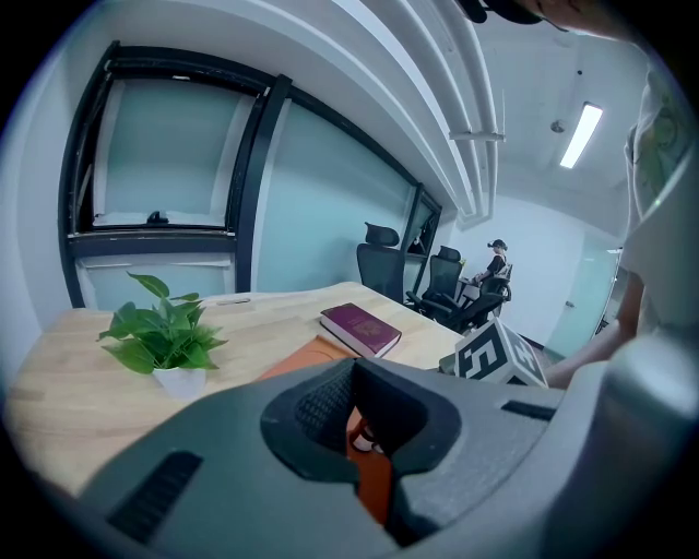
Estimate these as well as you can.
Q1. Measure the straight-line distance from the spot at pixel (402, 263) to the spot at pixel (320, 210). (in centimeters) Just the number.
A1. 81.3

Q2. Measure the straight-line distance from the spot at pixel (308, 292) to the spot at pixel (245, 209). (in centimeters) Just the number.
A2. 49.7

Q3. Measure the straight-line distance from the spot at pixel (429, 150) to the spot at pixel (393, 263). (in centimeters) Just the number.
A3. 109.1

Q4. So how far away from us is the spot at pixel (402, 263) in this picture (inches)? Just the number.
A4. 55.3

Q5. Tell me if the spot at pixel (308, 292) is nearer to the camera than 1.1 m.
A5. yes

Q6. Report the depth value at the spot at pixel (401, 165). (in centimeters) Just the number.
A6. 137.4

